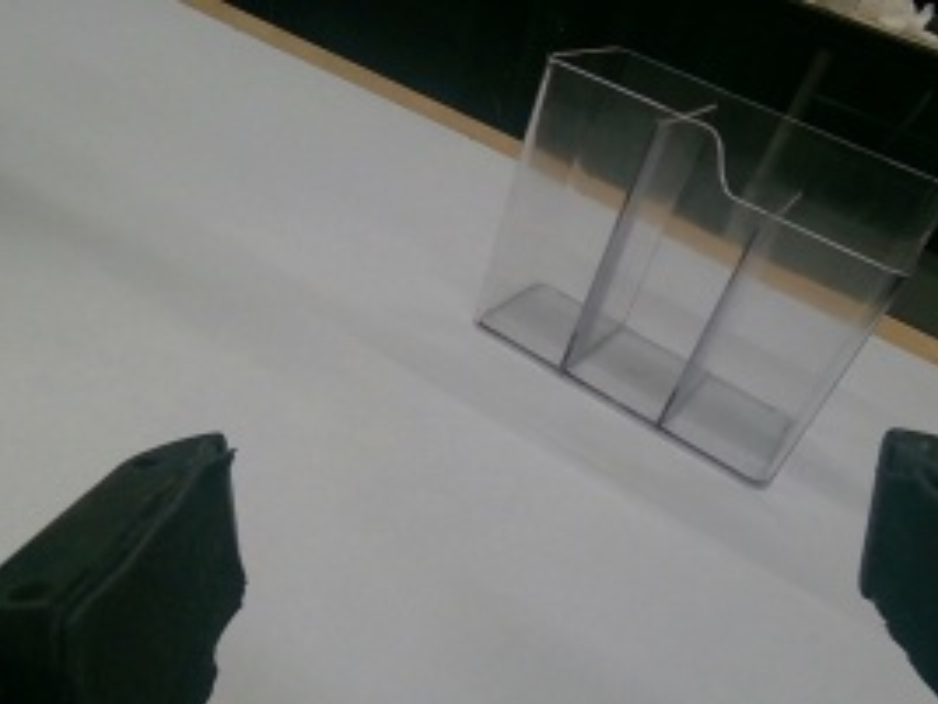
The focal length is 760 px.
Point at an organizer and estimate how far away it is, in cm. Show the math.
Position in the image: (712, 236)
Endpoints: (519, 168), (863, 341)
Apparent span = sqrt((863 - 519)**2 + (341 - 168)**2) = 385 px
Real span ~ 12.3 cm
Depth = focal length * real span / apparent span = 760 * 12.3 / 385 = 24.3 cm
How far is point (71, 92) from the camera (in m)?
0.37
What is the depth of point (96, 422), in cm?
20.8
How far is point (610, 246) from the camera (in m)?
0.25
